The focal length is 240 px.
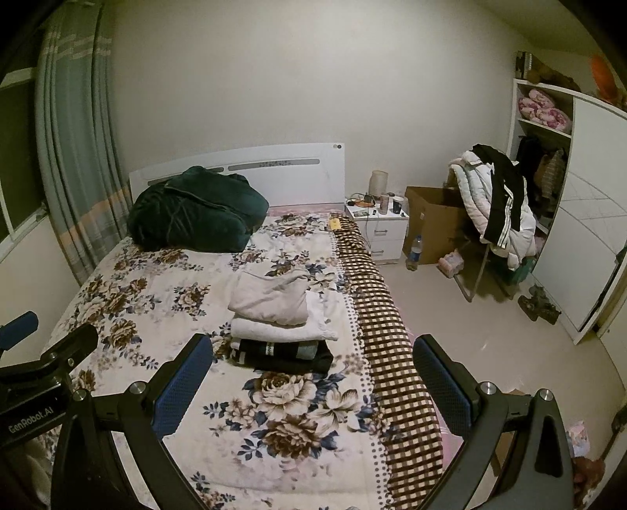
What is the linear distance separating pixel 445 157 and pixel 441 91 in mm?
584

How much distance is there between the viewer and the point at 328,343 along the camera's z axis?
76.8 cm

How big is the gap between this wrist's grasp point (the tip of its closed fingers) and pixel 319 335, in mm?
528

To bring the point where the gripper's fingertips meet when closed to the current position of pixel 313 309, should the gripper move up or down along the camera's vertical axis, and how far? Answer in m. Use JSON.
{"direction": "down", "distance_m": 0.083}

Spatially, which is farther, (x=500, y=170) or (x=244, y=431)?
(x=500, y=170)

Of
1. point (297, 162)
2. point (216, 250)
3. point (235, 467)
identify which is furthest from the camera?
point (297, 162)

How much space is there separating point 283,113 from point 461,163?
4.343ft

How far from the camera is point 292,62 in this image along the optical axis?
1.208 meters

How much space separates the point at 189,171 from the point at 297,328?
4.299ft

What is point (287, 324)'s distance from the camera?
635 millimetres

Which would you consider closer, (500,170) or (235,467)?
(235,467)

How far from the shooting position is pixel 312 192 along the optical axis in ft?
5.659

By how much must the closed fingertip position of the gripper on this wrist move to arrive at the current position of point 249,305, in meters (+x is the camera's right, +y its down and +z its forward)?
(-0.169, 0.069, 0.510)

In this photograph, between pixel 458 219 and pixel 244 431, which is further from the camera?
pixel 458 219

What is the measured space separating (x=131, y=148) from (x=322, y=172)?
1.599 meters

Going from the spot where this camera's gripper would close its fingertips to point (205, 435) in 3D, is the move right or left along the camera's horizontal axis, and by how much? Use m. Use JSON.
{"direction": "left", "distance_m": 0.298}

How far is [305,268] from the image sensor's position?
1114 mm

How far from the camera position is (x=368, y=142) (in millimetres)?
1587

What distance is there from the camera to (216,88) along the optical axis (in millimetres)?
1253

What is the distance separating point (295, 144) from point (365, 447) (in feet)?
5.639

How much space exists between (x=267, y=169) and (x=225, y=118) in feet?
1.672

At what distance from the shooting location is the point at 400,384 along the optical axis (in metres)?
0.623

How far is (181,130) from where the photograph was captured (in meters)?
1.388

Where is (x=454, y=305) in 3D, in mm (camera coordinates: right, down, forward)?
(1045, 273, 1510)

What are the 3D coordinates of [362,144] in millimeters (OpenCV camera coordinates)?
(387, -912, 1594)

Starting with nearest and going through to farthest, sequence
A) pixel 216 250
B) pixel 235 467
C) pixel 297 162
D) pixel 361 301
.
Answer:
pixel 235 467 → pixel 361 301 → pixel 216 250 → pixel 297 162

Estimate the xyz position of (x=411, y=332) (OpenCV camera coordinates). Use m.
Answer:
(0.625, 0.400, 1.359)
